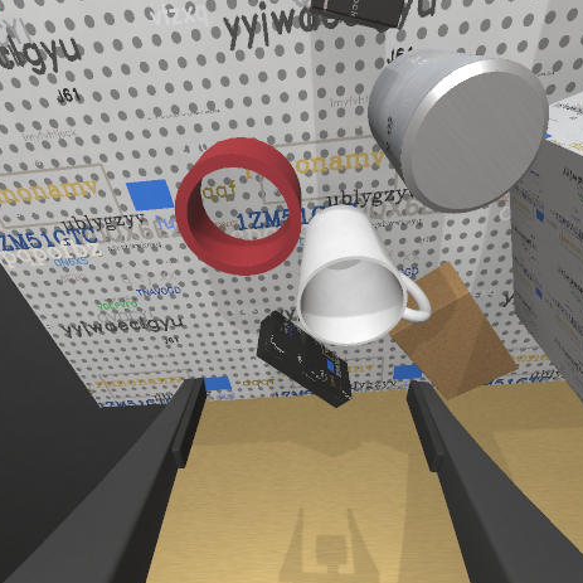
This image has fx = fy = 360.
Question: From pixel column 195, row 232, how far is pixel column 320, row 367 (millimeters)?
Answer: 181 millimetres

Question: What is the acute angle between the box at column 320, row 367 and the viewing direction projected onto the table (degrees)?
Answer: 49 deg

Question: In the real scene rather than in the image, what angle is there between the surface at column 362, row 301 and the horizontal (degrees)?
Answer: 87 deg

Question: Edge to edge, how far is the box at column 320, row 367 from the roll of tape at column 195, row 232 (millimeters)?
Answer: 71 millimetres

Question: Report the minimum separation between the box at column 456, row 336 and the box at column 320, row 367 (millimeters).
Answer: 76 millimetres

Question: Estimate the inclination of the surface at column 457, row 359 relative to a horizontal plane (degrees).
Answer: 0 deg

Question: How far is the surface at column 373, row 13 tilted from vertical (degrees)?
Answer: 88 deg

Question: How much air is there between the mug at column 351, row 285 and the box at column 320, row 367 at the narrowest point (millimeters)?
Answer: 64 millimetres

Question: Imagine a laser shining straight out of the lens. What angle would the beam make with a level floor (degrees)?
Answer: 56 deg

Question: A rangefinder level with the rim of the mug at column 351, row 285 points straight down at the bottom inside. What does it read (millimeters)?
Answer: 98 millimetres

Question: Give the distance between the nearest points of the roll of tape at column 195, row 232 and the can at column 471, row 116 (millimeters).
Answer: 64 millimetres

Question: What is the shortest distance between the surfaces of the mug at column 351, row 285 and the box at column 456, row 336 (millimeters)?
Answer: 11 millimetres

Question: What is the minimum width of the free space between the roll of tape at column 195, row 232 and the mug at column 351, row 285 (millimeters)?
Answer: 8 millimetres

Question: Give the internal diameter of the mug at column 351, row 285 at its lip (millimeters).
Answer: 71 millimetres

